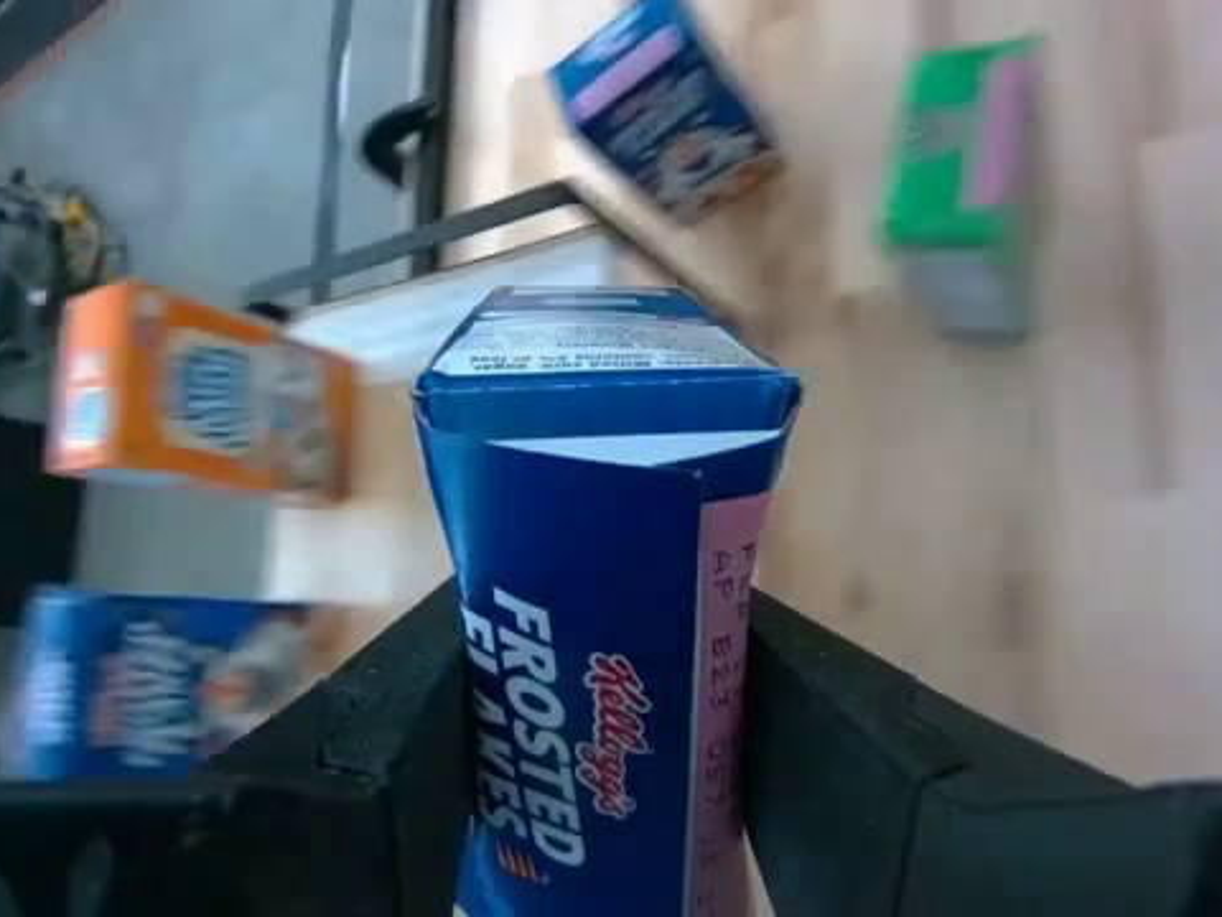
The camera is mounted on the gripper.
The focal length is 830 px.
Q: How long is the orange box at x=204, y=403?
A. 6.0 centimetres
B. 12.6 centimetres
A: B.
Q: How wide must the gripper open to fit around the orange box at x=204, y=403?
A. 3.7 centimetres
B. 7.3 centimetres
A: B.
Q: Ranking the blue cereal box at x=647, y=90 and the partly hidden blue box at x=154, y=676 by distance from the camera, which comes out farther?
A. the partly hidden blue box
B. the blue cereal box
A: B.
